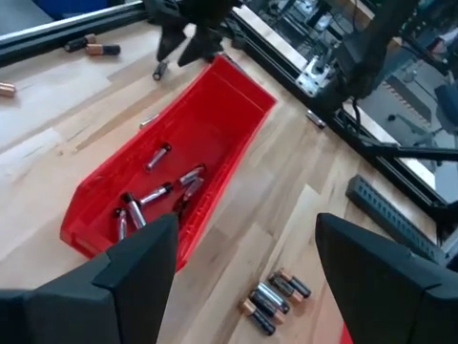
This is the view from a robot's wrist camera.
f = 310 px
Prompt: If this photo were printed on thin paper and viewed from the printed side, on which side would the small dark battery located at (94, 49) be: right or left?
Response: left

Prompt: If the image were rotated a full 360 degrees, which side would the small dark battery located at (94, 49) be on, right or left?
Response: left

